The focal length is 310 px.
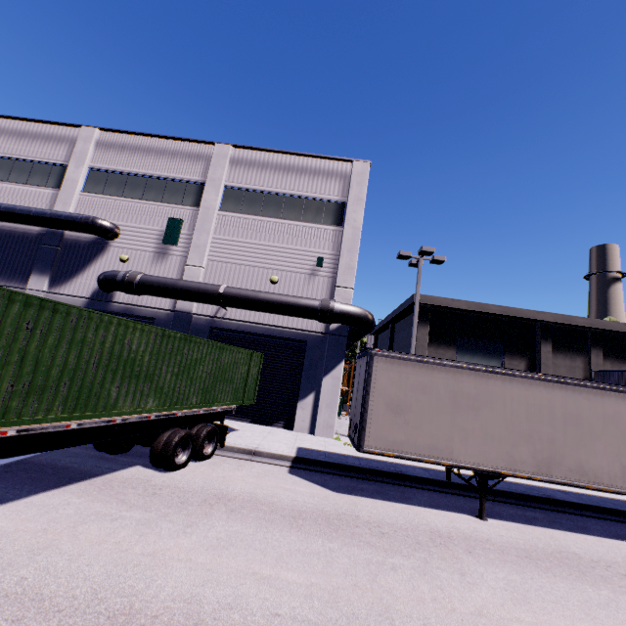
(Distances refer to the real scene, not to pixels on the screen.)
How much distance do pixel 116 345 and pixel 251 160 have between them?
14710mm

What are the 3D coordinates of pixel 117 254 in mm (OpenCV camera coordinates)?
(-10579, -3155, 16969)

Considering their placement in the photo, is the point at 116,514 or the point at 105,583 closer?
the point at 105,583

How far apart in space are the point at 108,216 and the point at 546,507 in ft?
76.6

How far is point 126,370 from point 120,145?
1729 cm

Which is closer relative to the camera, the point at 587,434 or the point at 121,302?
the point at 587,434

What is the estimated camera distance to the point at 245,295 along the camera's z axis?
14.9m

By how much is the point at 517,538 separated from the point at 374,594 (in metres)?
4.98

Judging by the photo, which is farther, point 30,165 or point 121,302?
point 30,165

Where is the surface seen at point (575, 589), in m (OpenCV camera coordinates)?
(4.75, 5.00, 5.66)

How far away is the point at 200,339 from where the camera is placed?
31.0ft

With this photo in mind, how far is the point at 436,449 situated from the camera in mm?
8477

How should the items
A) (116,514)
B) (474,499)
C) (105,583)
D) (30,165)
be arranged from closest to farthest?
(105,583), (116,514), (474,499), (30,165)

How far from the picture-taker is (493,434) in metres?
8.53

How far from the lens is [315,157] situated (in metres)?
18.0

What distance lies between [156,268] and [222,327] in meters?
4.89

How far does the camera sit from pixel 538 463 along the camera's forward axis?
8.38m

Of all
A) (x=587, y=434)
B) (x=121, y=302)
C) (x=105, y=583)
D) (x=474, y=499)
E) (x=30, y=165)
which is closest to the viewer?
(x=105, y=583)

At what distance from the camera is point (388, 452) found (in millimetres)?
8461

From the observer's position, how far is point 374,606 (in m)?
4.42

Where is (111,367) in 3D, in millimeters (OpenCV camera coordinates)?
(-4316, 1160, 6688)

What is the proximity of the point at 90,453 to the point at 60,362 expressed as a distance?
15.1 ft

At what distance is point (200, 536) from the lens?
550cm
